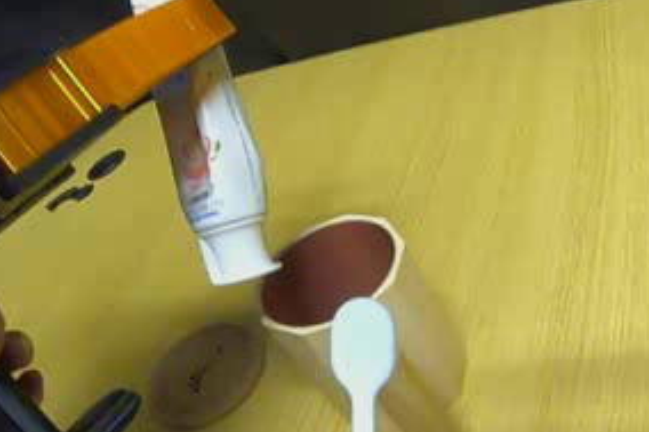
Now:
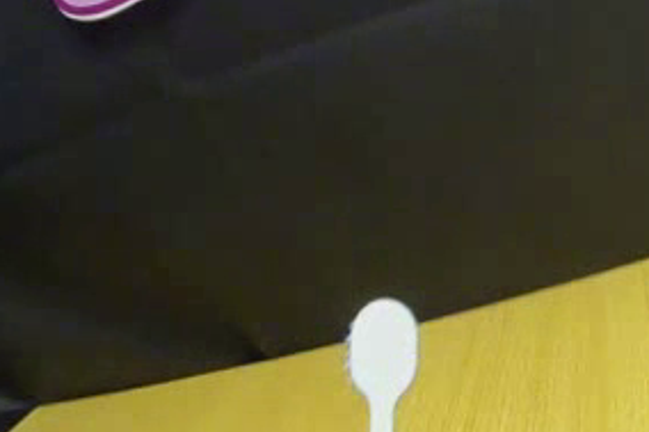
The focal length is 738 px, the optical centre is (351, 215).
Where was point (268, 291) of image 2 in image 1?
[294, 13]
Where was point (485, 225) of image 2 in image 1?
out of view
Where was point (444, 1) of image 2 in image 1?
out of view
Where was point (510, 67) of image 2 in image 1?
out of view
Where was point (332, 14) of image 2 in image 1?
out of view
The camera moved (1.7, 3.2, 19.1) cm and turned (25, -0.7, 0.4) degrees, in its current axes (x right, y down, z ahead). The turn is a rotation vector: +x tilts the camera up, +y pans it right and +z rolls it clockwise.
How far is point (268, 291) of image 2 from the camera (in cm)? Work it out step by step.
In image 1: (294, 13)
Lens distortion: too large to triangulate
Depth ≈ 54.8 cm
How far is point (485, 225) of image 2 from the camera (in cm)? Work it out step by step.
In image 1: out of view, so can't triangulate
Depth ≈ 47.8 cm
